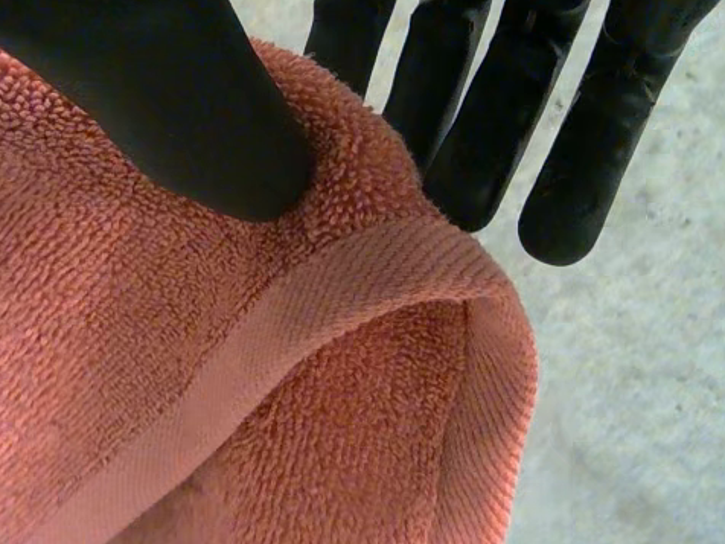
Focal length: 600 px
> Tell me if pixel (x=695, y=412) is nearer to the camera than 400 mm.
(A) Yes
(B) No
B
> Please estimate how far pixel (x=713, y=139) lies from pixel (x=675, y=334).
(A) 86 mm
(B) 128 mm
(C) 189 mm
C
> How far back from the lens is pixel (x=713, y=139)?
(A) 839 mm
(B) 554 mm
(C) 1271 mm
B
> Based on this photo, what's the distance between pixel (x=669, y=215) and pixel (x=541, y=392)?
(A) 218 mm
(B) 791 mm
(C) 416 mm
(D) 1507 mm
A
> Quick one: depth of pixel (x=669, y=215)?
(A) 278 mm
(B) 572 mm
(C) 135 mm
B
